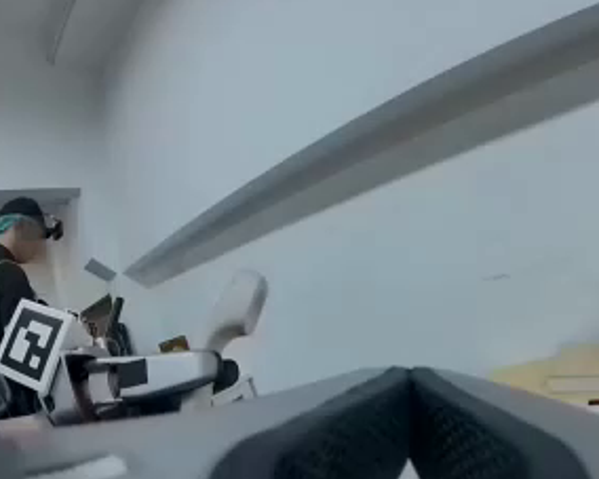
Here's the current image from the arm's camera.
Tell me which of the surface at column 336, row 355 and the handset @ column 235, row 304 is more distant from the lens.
the surface at column 336, row 355
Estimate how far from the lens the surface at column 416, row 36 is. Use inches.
25.4 inches
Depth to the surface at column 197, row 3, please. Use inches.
55.3 inches
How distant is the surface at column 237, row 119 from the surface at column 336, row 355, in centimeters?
95.6 centimeters
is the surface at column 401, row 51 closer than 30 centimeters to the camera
nope
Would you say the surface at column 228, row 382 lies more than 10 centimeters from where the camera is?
yep
